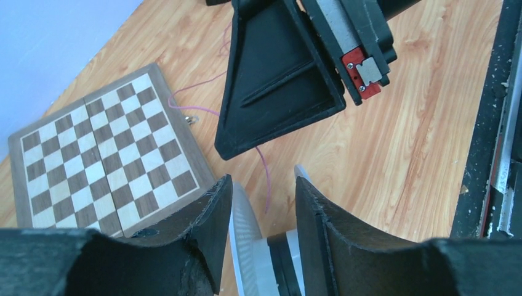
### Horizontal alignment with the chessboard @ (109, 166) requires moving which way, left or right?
left

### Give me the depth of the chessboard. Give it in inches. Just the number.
16.1

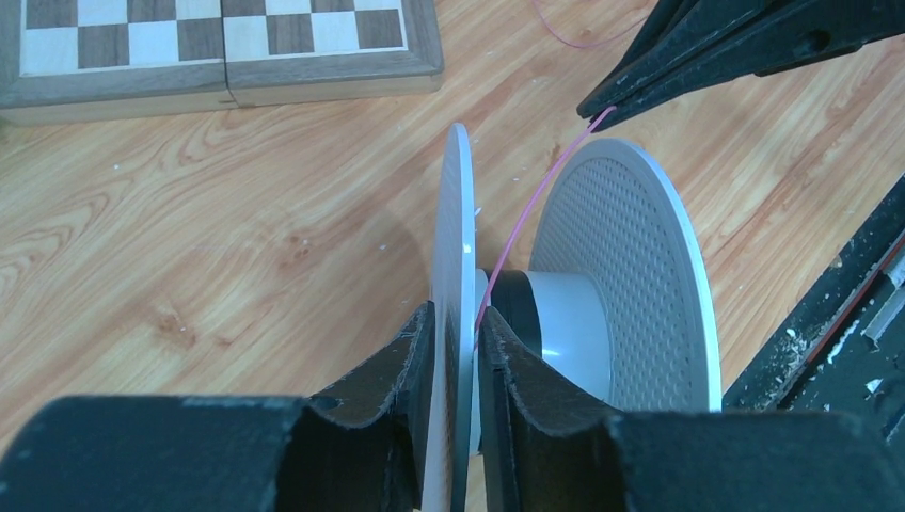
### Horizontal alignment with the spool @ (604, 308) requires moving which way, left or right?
right

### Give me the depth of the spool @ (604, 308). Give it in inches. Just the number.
7.1

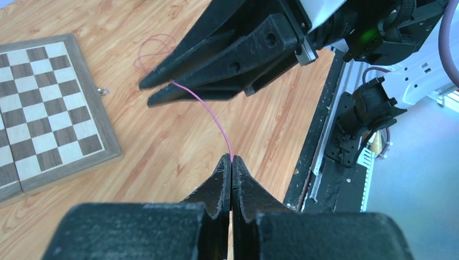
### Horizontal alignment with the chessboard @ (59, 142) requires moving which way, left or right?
left

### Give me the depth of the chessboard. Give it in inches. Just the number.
15.0

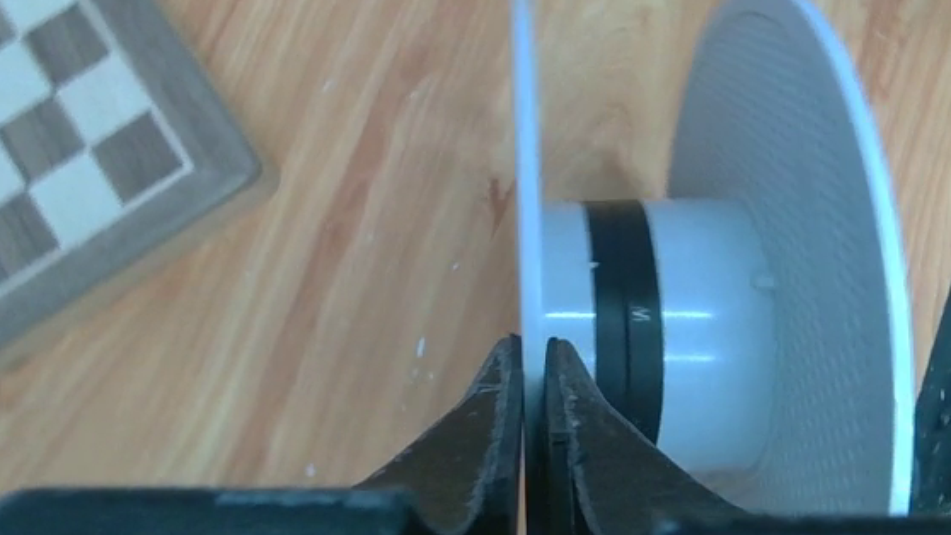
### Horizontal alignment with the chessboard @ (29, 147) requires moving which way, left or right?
left

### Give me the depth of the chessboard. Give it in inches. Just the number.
12.2

